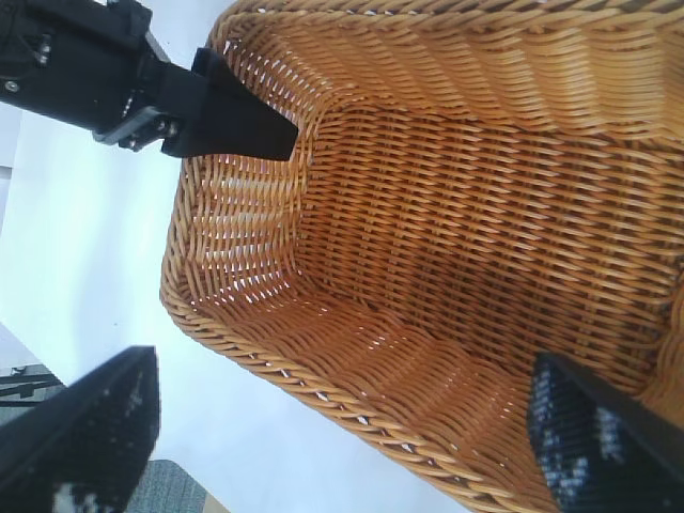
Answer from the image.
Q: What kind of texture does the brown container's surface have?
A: Woven, like wicker
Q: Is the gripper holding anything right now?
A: No, nothing can be seen in its grip.
Q: Which of the two, the spot at pixel (60, 342) or the spot at pixel (420, 490), is further from the camera?
A: The spot at pixel (60, 342)
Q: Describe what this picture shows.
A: A black gripper finger reaches over the edge of an empty brown wicker basket on a white surface.
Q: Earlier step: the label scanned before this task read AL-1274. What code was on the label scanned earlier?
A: AL-1274
